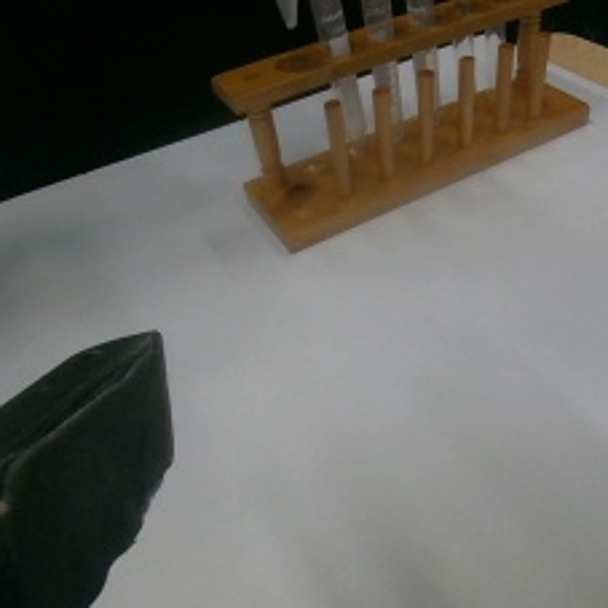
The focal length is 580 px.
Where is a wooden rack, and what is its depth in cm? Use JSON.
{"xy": [317, 194], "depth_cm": 35.8}
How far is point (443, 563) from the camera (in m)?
0.213
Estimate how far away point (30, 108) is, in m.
0.515
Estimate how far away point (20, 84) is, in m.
0.501
